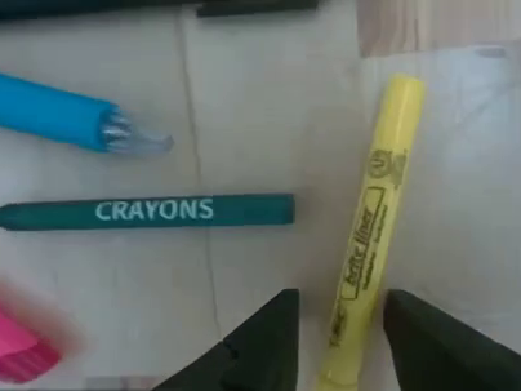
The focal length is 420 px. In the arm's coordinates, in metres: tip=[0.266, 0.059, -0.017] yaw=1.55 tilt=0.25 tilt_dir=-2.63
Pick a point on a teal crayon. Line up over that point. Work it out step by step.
Teal crayon: pixel (139, 212)
Spot straight below the gripper: (346, 305)
Offset right in the picture ≈ -0.053 m
Offset up in the picture ≈ 0.024 m
Picture right, in the arm's axes = (cos(yaw), sin(yaw)) = (cos(1.55), sin(1.55)) = (0.021, 1.000)
Picture up, in the arm's axes = (-sin(yaw), cos(yaw)) = (-1.000, 0.021)
Move = offset right * picture right + offset up * picture up = -0.053 * (0.021, 1.000) + 0.024 * (-1.000, 0.021) = (-0.025, -0.052) m
Target = tip + move = (0.266, 0.059) + (-0.025, -0.052) = (0.241, 0.007) m
Distance to move = sqrt((-0.025)^2 + (-0.052)^2) = 0.058 m
Lined up to begin with (within 0.02 m)? 0.058 >= 0.02, so no
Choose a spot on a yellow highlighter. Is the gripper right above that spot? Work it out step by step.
Yellow highlighter: pixel (364, 218)
Spot straight below the gripper: (346, 305)
Offset right in the picture ≈ 0.004 m
Offset up in the picture ≈ 0.023 m
Picture right, in the arm's axes = (cos(yaw), sin(yaw)) = (cos(1.55), sin(1.55)) = (0.021, 1.000)
Picture up, in the arm's axes = (-sin(yaw), cos(yaw)) = (-1.000, 0.021)
Move = offset right * picture right + offset up * picture up = 0.004 * (0.021, 1.000) + 0.023 * (-1.000, 0.021) = (-0.023, 0.004) m
Target = tip + move = (0.266, 0.059) + (-0.023, 0.004) = (0.243, 0.063) m
Distance to move = sqrt((-0.023)^2 + 0.004^2) = 0.023 m
Lined up (within 0.02 m)? 0.023 >= 0.02, so no
